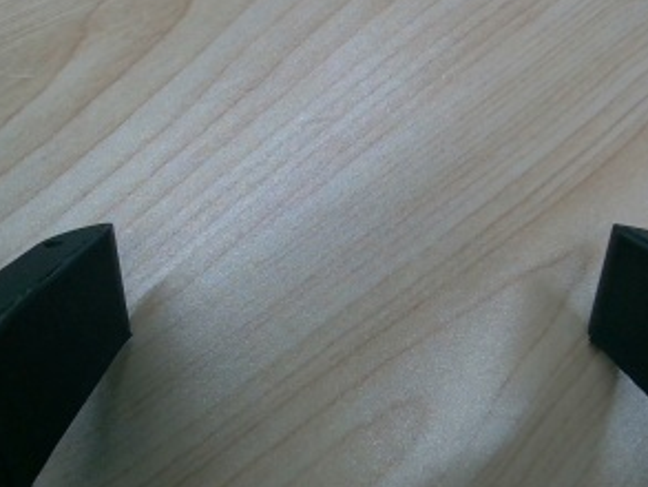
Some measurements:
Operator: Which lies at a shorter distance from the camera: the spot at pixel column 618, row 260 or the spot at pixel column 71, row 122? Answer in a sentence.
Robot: Between the spot at pixel column 618, row 260 and the spot at pixel column 71, row 122, the one that comes first in depth is the spot at pixel column 618, row 260.
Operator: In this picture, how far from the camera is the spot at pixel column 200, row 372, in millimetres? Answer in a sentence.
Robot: Measured from the camera, the spot at pixel column 200, row 372 is 91mm away.
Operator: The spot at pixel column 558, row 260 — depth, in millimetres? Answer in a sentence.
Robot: The spot at pixel column 558, row 260 sits 101mm from the camera.
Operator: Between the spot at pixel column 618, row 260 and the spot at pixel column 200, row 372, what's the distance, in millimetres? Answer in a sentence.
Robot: The actual distance between the spot at pixel column 618, row 260 and the spot at pixel column 200, row 372 is close to 76mm.
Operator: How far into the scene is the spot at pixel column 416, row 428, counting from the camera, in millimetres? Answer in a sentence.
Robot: The camera's distance to the spot at pixel column 416, row 428 comes out to 88mm.
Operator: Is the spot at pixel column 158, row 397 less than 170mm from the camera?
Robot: Yes.
